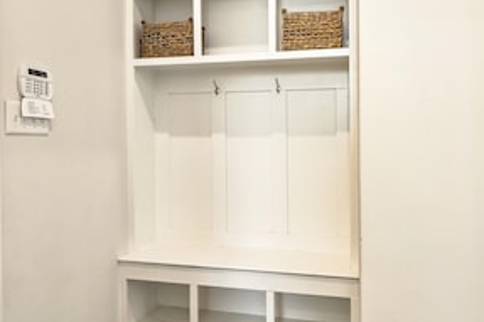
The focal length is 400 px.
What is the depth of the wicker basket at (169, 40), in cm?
216.6
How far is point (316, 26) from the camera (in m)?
1.98
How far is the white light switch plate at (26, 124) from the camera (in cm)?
144.4
